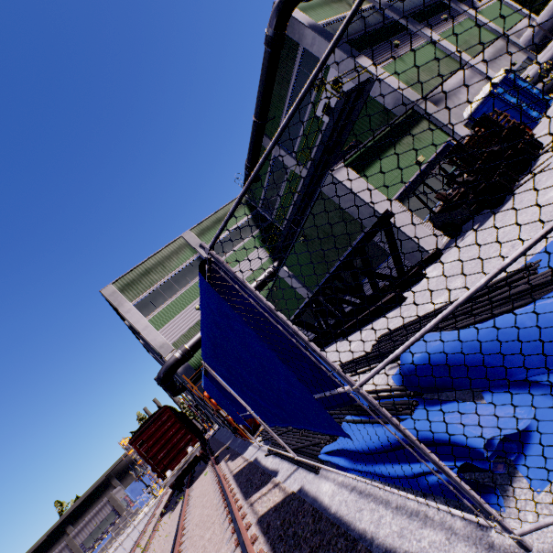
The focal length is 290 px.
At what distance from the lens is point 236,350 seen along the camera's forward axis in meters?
3.44

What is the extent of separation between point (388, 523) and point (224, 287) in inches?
124

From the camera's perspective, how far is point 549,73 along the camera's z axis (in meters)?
8.92

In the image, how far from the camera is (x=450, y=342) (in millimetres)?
3681

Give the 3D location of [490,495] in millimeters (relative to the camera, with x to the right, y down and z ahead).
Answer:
(1733, 1778, 2391)

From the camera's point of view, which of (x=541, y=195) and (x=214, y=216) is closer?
(x=541, y=195)

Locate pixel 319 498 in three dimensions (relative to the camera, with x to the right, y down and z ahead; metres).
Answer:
(0.70, 3.67, 4.90)

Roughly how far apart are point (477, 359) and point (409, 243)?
828 cm

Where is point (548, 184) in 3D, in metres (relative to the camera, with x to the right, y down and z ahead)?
(6.32, -2.14, 6.74)

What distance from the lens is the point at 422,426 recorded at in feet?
10.3

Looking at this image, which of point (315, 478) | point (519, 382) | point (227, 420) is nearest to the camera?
point (519, 382)

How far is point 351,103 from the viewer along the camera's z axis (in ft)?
51.2

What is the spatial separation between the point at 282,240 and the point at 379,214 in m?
14.8

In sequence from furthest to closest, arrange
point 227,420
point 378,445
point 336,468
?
point 227,420, point 336,468, point 378,445

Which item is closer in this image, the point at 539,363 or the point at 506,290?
the point at 539,363

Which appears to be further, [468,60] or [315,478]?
[468,60]

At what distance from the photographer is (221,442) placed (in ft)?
82.4

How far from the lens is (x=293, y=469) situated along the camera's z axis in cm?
683

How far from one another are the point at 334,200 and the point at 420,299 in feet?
18.2

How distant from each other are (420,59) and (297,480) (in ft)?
74.5

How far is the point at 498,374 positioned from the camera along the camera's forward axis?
3.20 m

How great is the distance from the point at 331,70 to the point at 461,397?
1882 centimetres

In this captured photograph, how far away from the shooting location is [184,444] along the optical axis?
20121 millimetres
